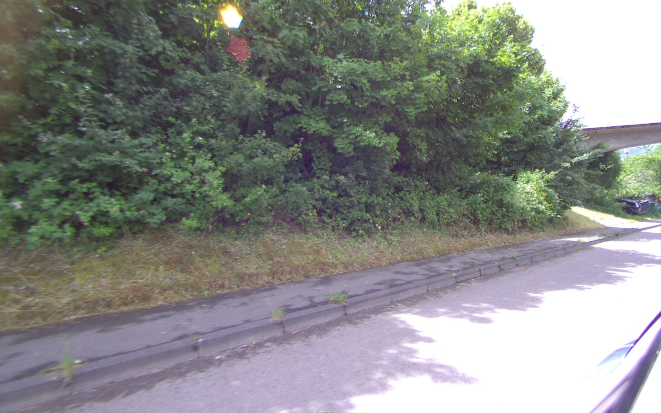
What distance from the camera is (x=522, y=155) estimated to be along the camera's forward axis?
1689 centimetres

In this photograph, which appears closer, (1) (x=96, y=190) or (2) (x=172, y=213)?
(1) (x=96, y=190)

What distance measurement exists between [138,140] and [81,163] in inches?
32.8

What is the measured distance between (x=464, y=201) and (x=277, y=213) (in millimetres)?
6987

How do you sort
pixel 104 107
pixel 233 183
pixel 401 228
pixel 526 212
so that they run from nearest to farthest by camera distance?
pixel 104 107
pixel 233 183
pixel 401 228
pixel 526 212

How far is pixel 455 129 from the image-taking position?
11054mm

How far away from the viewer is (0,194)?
450 centimetres

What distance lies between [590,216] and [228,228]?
24563mm

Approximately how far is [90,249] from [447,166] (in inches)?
414

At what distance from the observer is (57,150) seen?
15.5 ft

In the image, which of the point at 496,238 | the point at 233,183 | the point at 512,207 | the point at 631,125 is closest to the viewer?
the point at 233,183

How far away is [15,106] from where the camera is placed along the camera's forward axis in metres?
4.65

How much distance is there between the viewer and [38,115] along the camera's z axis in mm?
5563

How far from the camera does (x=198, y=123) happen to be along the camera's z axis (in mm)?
6194

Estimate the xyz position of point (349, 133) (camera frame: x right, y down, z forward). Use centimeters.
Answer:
(54, -153, 781)

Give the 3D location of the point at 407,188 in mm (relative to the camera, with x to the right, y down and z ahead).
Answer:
(2513, -428, 10522)

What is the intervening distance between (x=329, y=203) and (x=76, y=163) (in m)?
4.98

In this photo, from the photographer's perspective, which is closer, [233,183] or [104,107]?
[104,107]

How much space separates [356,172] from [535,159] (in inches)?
505

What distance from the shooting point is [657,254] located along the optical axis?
10.3 m

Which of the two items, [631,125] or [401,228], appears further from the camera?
[631,125]

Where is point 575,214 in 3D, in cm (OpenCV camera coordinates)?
(1509, 67, 2065)

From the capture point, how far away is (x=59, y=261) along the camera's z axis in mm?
4645
